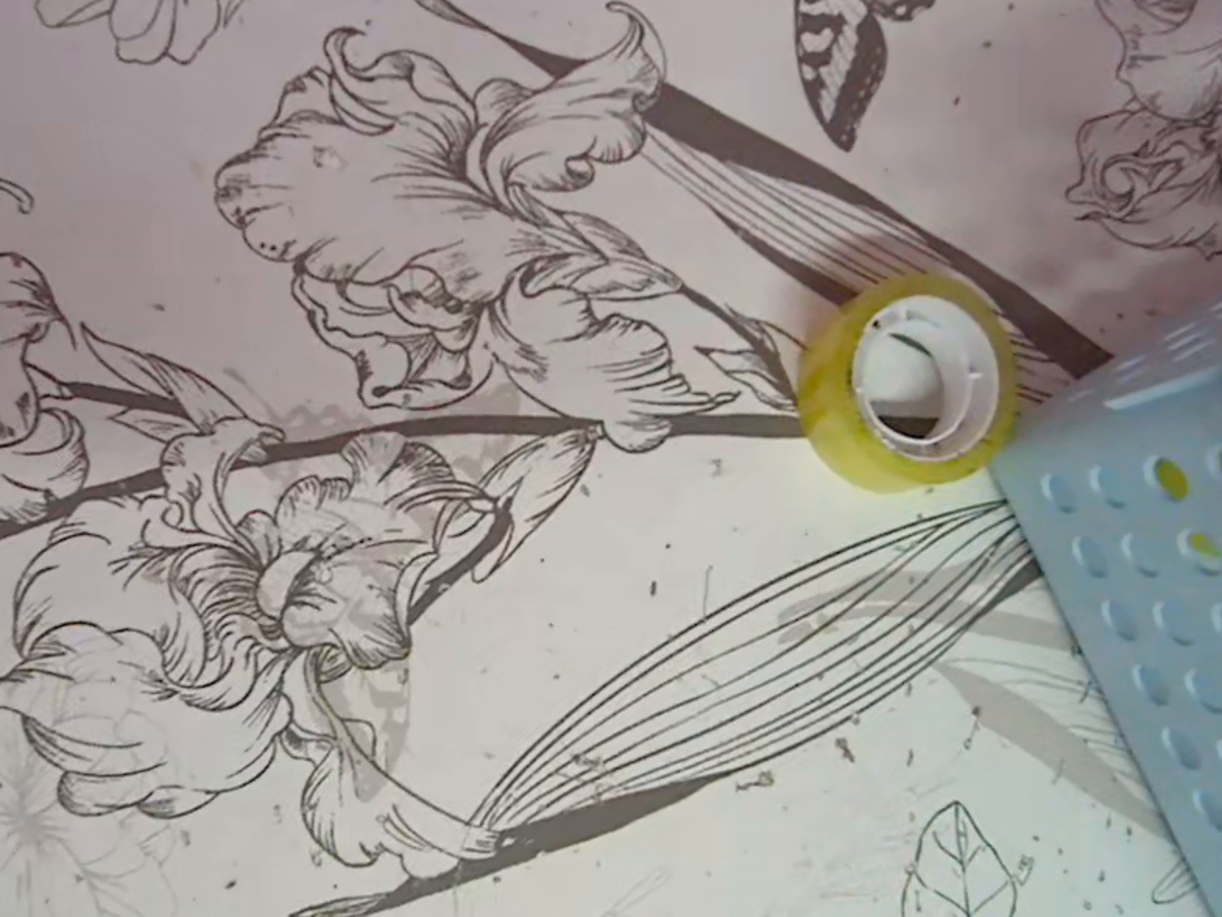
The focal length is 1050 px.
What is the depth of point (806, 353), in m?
0.251
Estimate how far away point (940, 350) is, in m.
0.247
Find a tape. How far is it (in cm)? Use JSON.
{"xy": [909, 370], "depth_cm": 25.5}
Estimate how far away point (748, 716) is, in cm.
24.3
